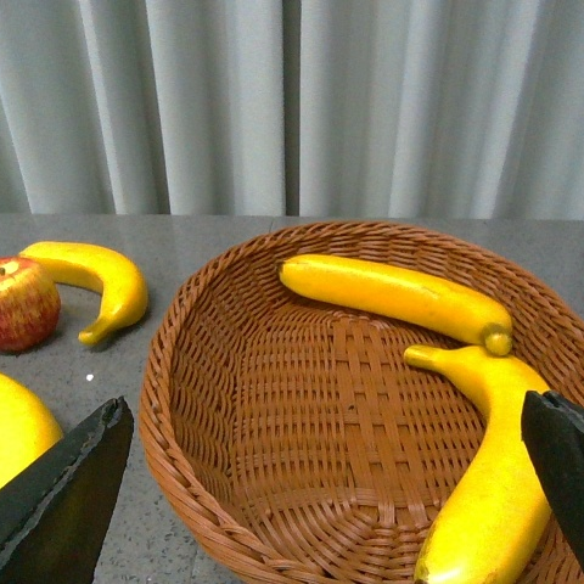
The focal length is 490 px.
Operator: Suppose the planner mirrors the frame horizontally. Which side, right or left, holds the curved banana at (484, 475)?
Robot: left
Operator: After exchanging the positions of the curved banana at (484, 475) and the straighter banana at (394, 296), would the camera see the straighter banana at (394, 296) as the nearer of the two?
Robot: yes
Operator: Moving straight at a fixed speed, which of the straighter banana at (394, 296) or the curved banana at (484, 475) would take the camera more seconds to touch?
Robot: the straighter banana
